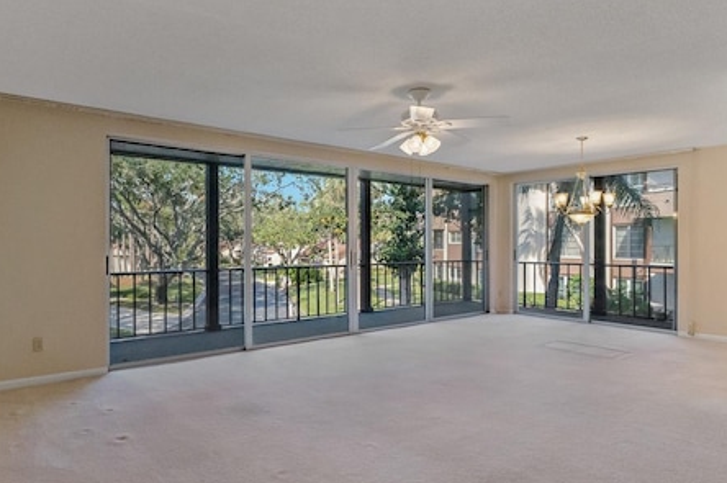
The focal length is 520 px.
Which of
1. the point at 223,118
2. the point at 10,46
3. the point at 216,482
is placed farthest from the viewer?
the point at 223,118

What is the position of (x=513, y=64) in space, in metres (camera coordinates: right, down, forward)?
(0.95, -1.13, 3.35)

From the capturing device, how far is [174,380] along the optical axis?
167 inches

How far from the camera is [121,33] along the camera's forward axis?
279cm

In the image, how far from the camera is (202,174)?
5464 mm

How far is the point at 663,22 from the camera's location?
2.79 m

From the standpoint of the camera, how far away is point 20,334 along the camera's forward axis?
402cm

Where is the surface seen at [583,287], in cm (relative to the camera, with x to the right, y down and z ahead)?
(315, 66, 761)

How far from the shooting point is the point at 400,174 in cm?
722

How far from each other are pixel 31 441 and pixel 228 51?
2566 mm

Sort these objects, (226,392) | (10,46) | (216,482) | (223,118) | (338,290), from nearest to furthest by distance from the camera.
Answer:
(216,482)
(10,46)
(226,392)
(223,118)
(338,290)

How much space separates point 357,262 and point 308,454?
3.94 meters

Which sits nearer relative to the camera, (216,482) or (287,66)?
(216,482)

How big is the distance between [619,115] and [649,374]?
89.8 inches

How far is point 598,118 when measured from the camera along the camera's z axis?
483 centimetres

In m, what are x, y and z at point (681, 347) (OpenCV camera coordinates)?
(3.42, 1.15, 5.77)

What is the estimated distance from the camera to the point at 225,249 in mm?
5556

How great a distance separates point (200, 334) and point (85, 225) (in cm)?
208

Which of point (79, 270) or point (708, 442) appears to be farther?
point (79, 270)

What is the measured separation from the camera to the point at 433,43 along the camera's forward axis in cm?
297

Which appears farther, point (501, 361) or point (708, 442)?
point (501, 361)

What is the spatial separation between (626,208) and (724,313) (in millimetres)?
1758

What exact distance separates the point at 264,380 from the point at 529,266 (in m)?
5.50
